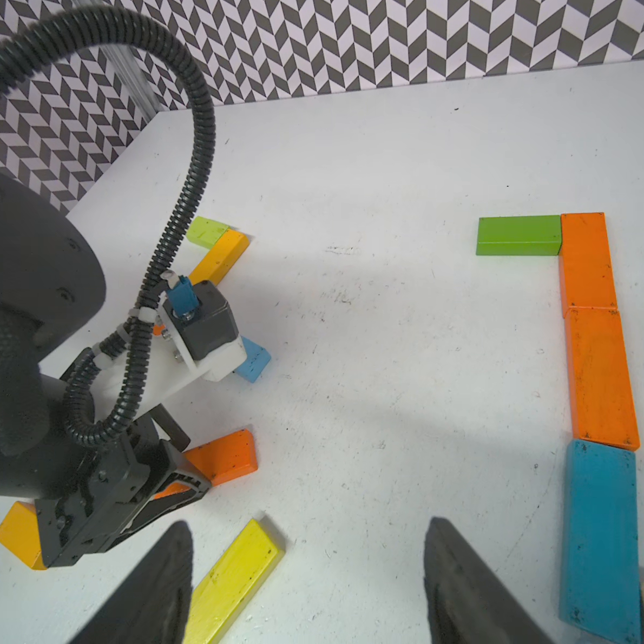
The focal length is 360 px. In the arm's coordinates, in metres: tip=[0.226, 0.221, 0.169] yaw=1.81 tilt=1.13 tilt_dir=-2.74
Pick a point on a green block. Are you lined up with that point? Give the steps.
Green block: pixel (518, 236)
Spot straight below the gripper: (380, 588)
Gap right in the image ≈ 0.143 m
Gap up in the image ≈ 0.218 m
Image right, in the arm's axes = (cos(yaw), sin(yaw)) = (cos(1.81), sin(1.81)) = (-0.237, 0.972)
Image up, in the arm's axes = (-sin(yaw), cos(yaw)) = (-0.972, -0.237)
Move = gap right × image right + gap up × image up = 0.143 × (-0.237, 0.972) + 0.218 × (-0.972, -0.237) = (-0.246, 0.087) m
New position = tip + move = (0.226, 0.221) + (-0.246, 0.087) = (-0.020, 0.308) m
Length of the move = √((-0.246)² + 0.087²) = 0.261 m
Lined up (within 0.02 m)? 0.261 ≥ 0.02, so no
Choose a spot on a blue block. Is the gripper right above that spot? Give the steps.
Blue block: pixel (601, 535)
Spot straight below the gripper: (380, 588)
Gap right in the image ≈ 0.116 m
Gap up in the image ≈ 0.019 m
Image right, in the arm's axes = (cos(yaw), sin(yaw)) = (cos(1.81), sin(1.81)) = (-0.237, 0.972)
Image up, in the arm's axes = (-sin(yaw), cos(yaw)) = (-0.972, -0.237)
Move = gap right × image right + gap up × image up = 0.116 × (-0.237, 0.972) + 0.019 × (-0.972, -0.237) = (-0.046, 0.108) m
New position = tip + move = (0.226, 0.221) + (-0.046, 0.108) = (0.180, 0.329) m
Length of the move = √((-0.046)² + 0.108²) = 0.117 m
Lined up (within 0.02 m)? 0.117 ≥ 0.02, so no
